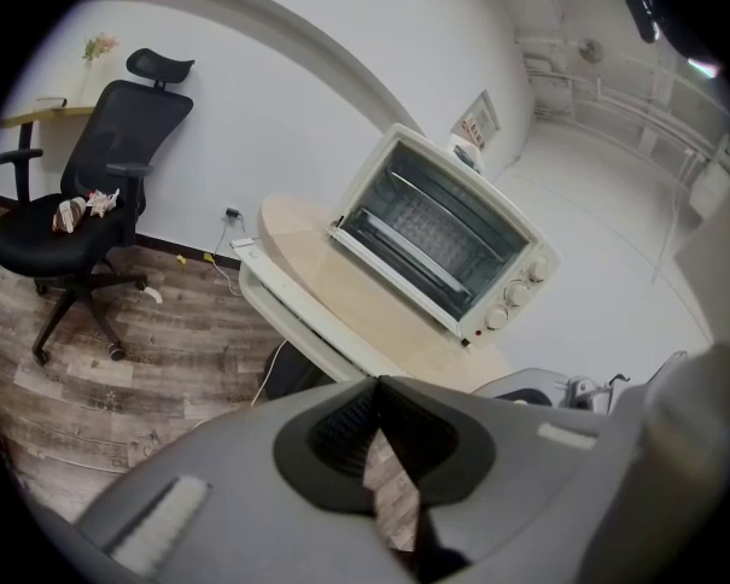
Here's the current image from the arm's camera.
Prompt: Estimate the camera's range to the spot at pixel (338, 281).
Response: The depth is 253 millimeters.

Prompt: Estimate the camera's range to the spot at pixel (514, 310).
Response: The depth is 285 millimeters.

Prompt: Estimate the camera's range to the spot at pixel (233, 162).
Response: The depth is 716 millimeters.

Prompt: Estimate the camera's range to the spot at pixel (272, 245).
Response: The depth is 225 millimeters.

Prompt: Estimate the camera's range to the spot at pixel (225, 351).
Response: The depth is 706 millimeters.

